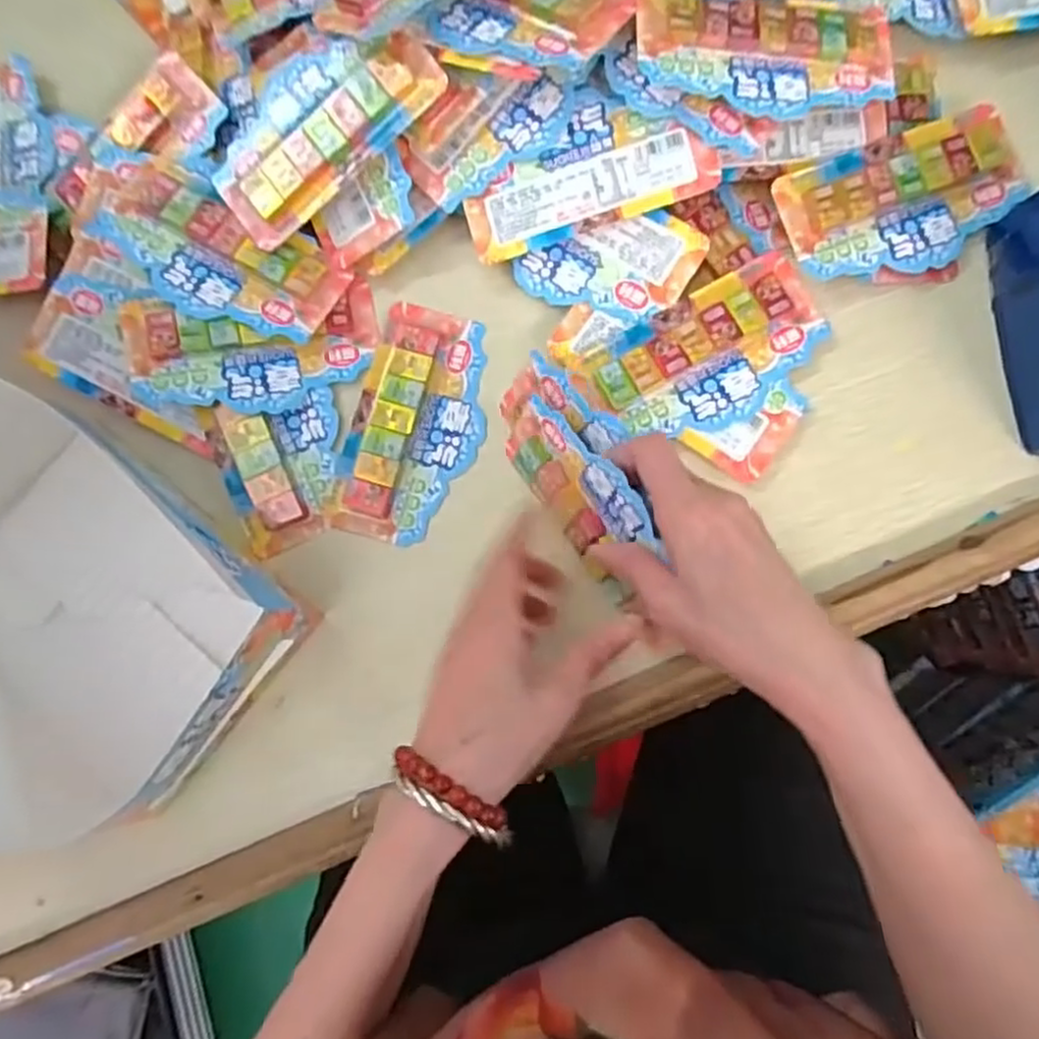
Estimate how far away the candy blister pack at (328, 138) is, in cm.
41.9
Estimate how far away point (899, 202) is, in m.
0.402
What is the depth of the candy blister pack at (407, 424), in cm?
43.7
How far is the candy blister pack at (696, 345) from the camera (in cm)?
41.5
